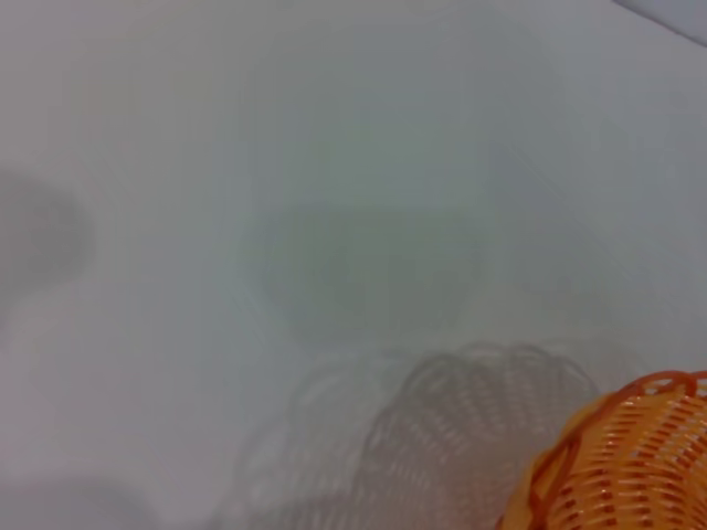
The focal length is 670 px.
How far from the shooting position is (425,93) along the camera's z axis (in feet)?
1.01

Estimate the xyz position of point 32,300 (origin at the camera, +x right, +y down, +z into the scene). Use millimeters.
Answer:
(-85, 9, 184)

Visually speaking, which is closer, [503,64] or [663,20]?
[503,64]

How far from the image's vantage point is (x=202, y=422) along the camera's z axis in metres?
0.20

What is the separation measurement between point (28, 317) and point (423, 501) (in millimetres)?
148

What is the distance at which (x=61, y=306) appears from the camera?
18.8cm

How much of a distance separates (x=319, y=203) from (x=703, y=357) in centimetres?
27.1

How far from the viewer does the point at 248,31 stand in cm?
25.4

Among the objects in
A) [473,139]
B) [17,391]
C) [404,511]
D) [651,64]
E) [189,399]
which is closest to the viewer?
[17,391]

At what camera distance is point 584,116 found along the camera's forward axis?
38.8cm

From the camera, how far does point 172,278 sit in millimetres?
209

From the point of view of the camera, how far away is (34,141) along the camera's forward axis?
0.639 feet

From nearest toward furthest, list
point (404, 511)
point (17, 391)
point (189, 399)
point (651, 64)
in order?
point (17, 391)
point (189, 399)
point (404, 511)
point (651, 64)

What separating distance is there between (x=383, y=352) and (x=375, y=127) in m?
0.10

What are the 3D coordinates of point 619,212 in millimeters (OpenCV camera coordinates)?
(154, -31, 382)

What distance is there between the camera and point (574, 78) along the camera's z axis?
1.289 feet

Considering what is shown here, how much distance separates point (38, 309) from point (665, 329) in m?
0.33

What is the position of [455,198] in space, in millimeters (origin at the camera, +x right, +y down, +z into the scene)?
(49, -31, 301)

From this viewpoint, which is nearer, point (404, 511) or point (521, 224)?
point (404, 511)

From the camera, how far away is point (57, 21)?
20.9 cm

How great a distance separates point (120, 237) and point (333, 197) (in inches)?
3.34

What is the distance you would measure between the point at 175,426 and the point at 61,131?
3.67 inches

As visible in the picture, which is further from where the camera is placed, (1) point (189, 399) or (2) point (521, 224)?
(2) point (521, 224)
